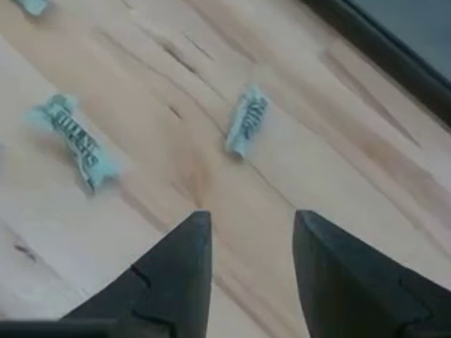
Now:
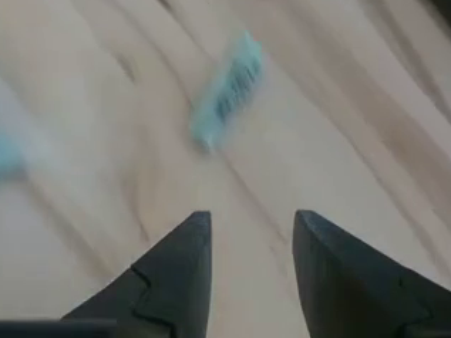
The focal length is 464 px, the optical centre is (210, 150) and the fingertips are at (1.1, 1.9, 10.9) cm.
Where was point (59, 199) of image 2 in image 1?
[144, 198]
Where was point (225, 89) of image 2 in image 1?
[245, 118]
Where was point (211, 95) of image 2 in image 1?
[236, 123]
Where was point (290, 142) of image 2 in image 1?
[296, 154]
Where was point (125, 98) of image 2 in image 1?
[178, 130]
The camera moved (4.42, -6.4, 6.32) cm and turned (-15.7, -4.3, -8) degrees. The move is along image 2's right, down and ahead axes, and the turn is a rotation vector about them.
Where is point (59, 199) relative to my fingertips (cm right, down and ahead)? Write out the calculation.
Same point in image 1: (144, 198)
Lens distortion: small
With the camera's turn undone = (144, 198) rotated by (15.7, 4.3, 8) degrees = (182, 63)
Parallax in y = 63 − 199 = -136 px
Pixels from centre = 63 − 150 = -87 px
Depth = (focal length × move down − pixels from centre × move ahead) ÷ parallax = (464 × (-6.4) − (-87) × 6.32) ÷ (-136) = (-2969.6 − (-549.84)) ÷ (-136) = -2419.76 ÷ (-136) = 17.8 cm
Right of the camera = (x − centre x) × depth ÷ focal length = (59 − 210) × 17.8 ÷ 464 = -5.8 cm
Down from the camera = (y − centre y) × depth ÷ focal length = (199 − 150) × 17.8 ÷ 464 = 1.9 cm
From the fingertips = (right, down, depth) − fingertips = (-5.8, 1.9, 17.8) − (1.1, 1.9, 10.9) = (-6.9, 0.0, 6.9) cm
Between the fingers? no
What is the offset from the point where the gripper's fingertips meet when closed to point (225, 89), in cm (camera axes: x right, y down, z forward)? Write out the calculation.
Same point in image 1: (245, 118)
Lens distortion: small
With the camera's turn undone = (245, 118) rotated by (15.7, 4.3, 8) degrees = (297, -8)
Parallax in y = -8 − 89 = -97 px
Pixels from centre = -8 − 150 = -158 px
Depth = (focal length × move down − pixels from centre × move ahead) ÷ parallax = (464 × (-6.4) − (-158) × 6.32) ÷ (-97) = (-2969.6 − (-998.56)) ÷ (-97) = -1971.04 ÷ (-97) = 20.3 cm
Right of the camera = (x − centre x) × depth ÷ focal length = (225 − 210) × 20.3 ÷ 464 = 0.7 cm
Down from the camera = (y − centre y) × depth ÷ focal length = (89 − 150) × 20.3 ÷ 464 = -2.7 cm
From the fingertips = (right, down, depth) − fingertips = (0.7, -2.7, 20.3) − (1.1, 1.9, 10.9) = (-0.4, -4.6, 9.4) cm
Between the fingers? no
